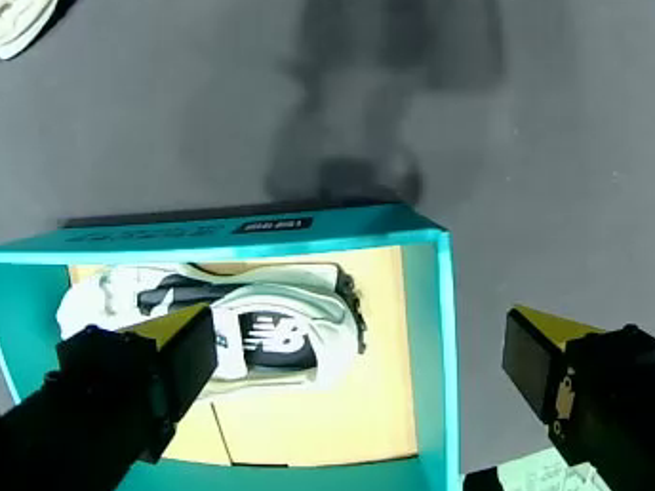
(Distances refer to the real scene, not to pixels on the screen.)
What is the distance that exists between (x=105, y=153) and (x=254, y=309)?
0.227 meters

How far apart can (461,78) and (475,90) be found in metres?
0.017

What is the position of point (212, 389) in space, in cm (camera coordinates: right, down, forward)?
(-9.2, 11.6, 29.9)

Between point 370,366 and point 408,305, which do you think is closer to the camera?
point 408,305

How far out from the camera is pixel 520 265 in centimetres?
37.3

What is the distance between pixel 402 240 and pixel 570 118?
0.261 metres

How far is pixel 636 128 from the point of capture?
1.115 ft

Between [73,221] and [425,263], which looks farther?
[73,221]

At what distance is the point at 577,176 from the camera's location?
13.89 inches

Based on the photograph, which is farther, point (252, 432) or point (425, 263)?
point (252, 432)

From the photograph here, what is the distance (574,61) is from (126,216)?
486 mm

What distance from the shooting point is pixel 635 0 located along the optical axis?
0.306m

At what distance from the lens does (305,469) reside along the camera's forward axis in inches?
16.28

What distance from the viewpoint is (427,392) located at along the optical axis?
317 mm

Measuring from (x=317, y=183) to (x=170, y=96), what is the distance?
0.542 feet

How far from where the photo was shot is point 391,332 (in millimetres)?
382

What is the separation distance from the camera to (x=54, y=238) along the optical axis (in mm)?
298

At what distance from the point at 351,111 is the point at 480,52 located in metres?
0.139

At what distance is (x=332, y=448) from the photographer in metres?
0.410

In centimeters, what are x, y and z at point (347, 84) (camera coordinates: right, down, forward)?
(1.6, -14.3, 34.0)

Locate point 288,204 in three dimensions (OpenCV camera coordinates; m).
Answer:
(-0.036, -0.036, 0.364)
